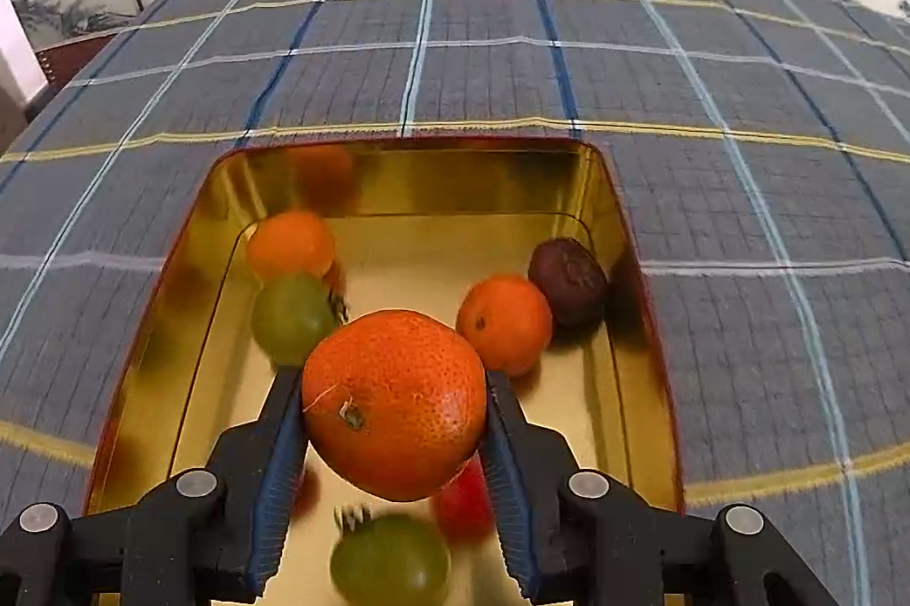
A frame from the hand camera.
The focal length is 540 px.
In a NumPy image array indexed as img[row, col] with row 0 at the top, is the row index of the dark brown fruit located at <568, 275> smaller than that of the orange located at <394, 393>?
Answer:
Yes
If the arm drove the camera straight at either of the orange located at <394, 393> or the dark brown fruit located at <568, 275> at the same speed, which would leave less time to stop before impact?
Answer:
The orange
Suppose the gripper picks items starting from the bottom of the frame and working up. Which of the dark brown fruit located at <568, 275> or the orange located at <394, 393> does it pick second?
Answer:
The dark brown fruit
Poking the orange located at <394, 393> so it drifts toward the dark brown fruit located at <568, 275>: left or right side, as the camera sees it?
Answer:
Left
If the two objects were actually the same size, which would look bigger in the image, the dark brown fruit located at <568, 275> or the orange located at <394, 393>?
Answer:
The orange
